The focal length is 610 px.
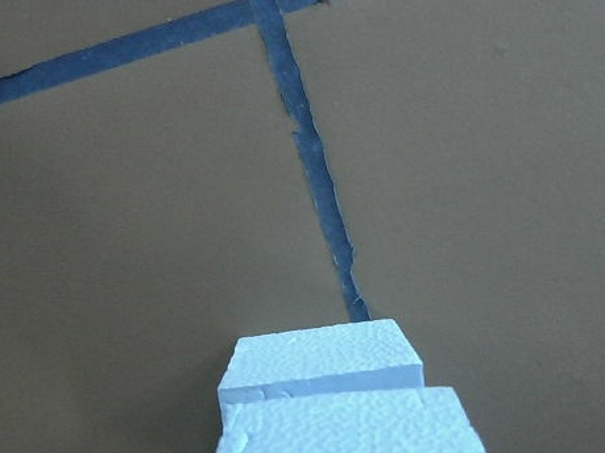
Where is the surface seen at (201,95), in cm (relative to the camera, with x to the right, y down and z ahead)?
(-3.8, -4.9, 23.0)

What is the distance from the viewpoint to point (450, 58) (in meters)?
0.232

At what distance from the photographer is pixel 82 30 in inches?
8.95

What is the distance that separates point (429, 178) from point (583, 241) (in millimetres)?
66

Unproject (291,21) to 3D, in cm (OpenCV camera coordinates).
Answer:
(-0.4, -7.6, 22.9)

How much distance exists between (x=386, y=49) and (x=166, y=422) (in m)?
0.165

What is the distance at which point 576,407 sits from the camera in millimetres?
240

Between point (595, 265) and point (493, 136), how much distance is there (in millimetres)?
65

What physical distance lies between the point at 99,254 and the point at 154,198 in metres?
0.030

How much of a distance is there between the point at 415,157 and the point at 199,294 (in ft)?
0.320

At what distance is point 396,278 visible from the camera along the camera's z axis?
235mm

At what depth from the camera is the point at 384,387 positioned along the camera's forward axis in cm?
17.6

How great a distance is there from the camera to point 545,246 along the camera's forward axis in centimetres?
23.7

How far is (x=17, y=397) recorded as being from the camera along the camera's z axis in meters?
0.234

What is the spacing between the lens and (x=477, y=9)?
0.231 meters

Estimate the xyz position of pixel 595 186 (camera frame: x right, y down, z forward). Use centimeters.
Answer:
(11.3, -1.6, 23.6)

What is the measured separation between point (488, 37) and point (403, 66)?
34 millimetres

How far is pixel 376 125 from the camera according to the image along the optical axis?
0.762 feet
